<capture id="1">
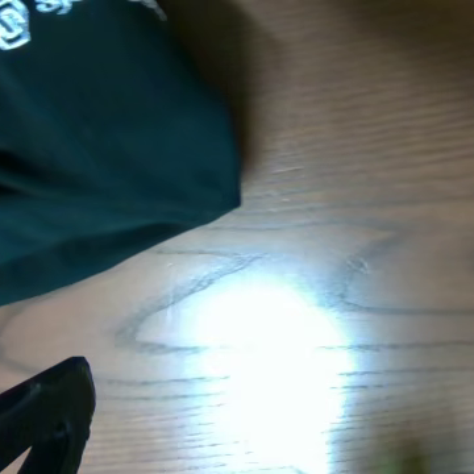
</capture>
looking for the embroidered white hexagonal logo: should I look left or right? Left.
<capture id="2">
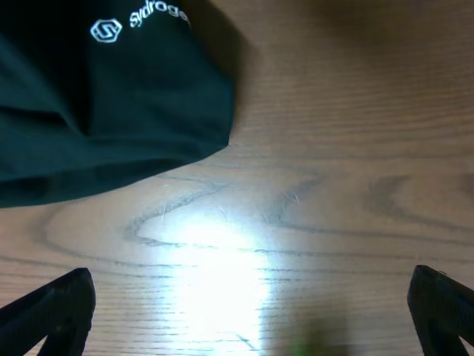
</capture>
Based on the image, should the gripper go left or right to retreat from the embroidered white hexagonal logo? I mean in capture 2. Right.
